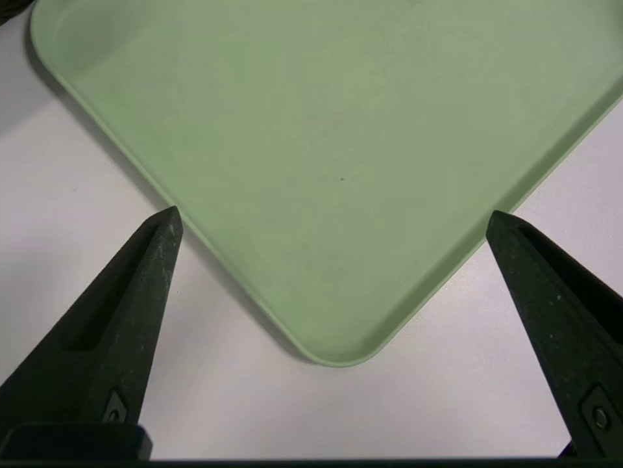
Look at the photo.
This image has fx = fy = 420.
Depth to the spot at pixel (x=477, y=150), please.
approximately 0.275 m
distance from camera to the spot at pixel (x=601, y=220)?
approximately 0.293 m
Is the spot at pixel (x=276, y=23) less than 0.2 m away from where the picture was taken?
no
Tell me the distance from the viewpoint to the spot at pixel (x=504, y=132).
approximately 0.281 m
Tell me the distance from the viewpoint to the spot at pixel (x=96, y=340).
approximately 0.077 m
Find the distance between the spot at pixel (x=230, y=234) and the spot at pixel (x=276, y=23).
approximately 0.132 m
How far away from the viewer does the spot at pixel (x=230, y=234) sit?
approximately 0.237 m
